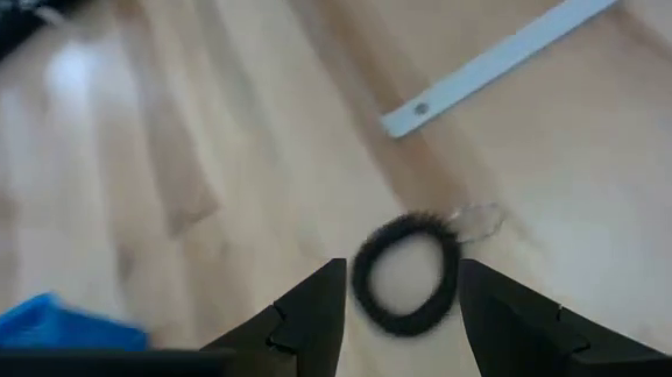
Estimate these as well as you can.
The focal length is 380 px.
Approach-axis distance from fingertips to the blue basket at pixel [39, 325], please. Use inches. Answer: 2.1
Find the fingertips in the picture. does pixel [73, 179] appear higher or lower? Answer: higher
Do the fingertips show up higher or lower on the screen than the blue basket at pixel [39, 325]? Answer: higher
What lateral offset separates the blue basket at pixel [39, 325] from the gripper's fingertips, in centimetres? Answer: 16.9 to the left
